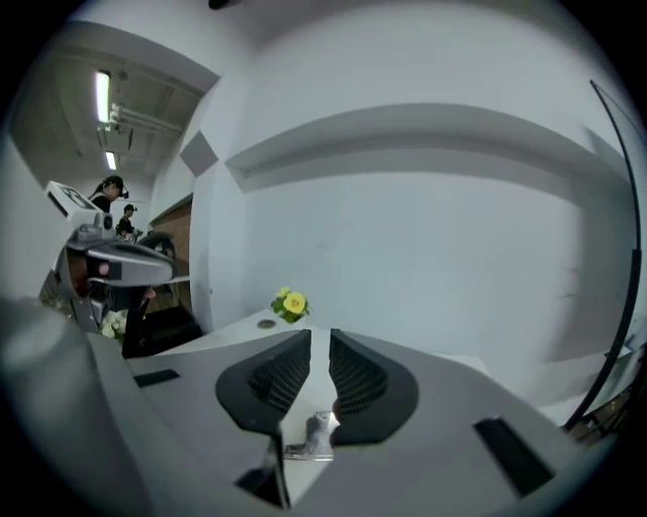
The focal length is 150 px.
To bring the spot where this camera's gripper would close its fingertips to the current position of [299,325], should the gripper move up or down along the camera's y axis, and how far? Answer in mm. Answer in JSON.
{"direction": "down", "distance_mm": 160}

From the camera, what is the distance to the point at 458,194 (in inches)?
15.33

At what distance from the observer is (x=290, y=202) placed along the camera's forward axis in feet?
2.239

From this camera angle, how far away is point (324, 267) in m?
0.624

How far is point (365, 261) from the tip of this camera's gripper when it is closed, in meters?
0.469

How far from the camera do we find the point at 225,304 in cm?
79.9

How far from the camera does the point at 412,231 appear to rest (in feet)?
1.539

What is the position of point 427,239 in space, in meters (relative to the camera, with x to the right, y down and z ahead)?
(0.337, -0.053, 0.450)

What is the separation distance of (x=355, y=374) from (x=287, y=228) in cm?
68.0

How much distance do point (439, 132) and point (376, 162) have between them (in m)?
0.261

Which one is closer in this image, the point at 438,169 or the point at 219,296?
the point at 438,169

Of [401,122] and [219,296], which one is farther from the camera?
[219,296]

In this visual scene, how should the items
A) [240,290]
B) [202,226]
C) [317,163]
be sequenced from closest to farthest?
[317,163] → [202,226] → [240,290]

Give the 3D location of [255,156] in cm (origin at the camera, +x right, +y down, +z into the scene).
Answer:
(-35.4, -50.8, 65.5)

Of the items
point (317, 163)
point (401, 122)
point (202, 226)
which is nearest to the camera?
point (401, 122)

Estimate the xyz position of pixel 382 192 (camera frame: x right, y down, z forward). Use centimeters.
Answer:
(20.5, -22.7, 50.4)

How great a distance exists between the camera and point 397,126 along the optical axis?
0.407 metres

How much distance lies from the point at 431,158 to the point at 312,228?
0.527 m

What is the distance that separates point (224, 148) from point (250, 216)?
0.427 meters

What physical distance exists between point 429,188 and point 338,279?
18.44 inches

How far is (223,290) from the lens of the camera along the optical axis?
2.579 ft

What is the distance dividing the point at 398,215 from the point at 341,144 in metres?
0.380

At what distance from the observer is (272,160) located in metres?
0.713

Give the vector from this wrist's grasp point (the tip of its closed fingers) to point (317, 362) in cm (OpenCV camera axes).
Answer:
(-1.1, 22.1, 24.1)

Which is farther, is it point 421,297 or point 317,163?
point 317,163

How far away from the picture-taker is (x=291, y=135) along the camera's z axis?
0.517 meters

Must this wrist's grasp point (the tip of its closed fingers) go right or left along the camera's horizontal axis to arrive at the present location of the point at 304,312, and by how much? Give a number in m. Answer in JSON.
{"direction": "left", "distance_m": 0.056}
